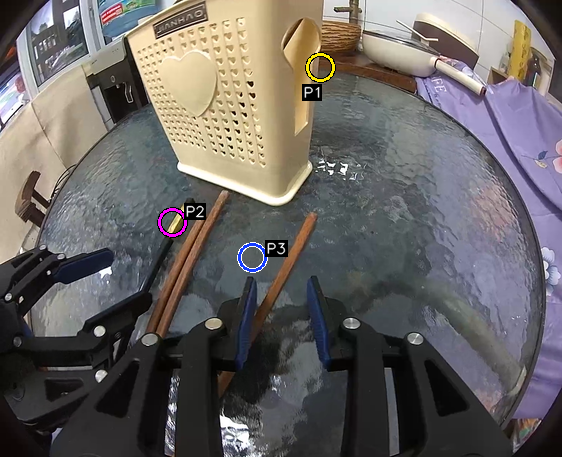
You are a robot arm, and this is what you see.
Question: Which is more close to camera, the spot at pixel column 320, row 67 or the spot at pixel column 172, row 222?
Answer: spot at pixel column 172, row 222

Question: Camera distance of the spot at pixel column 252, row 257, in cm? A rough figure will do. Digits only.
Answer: 15

